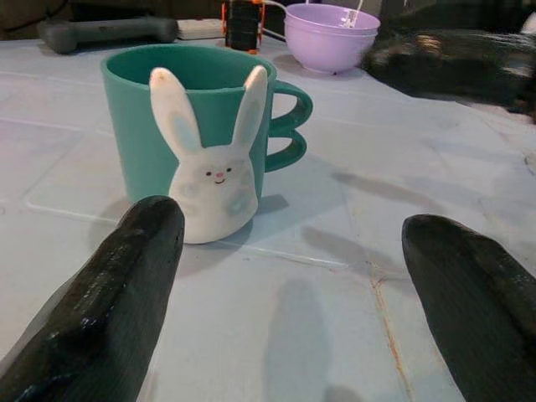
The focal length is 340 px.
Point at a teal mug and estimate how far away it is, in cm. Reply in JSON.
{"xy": [190, 106], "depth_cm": 13.7}
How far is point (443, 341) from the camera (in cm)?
7.8
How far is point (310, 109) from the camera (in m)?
0.196
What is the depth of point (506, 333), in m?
0.060
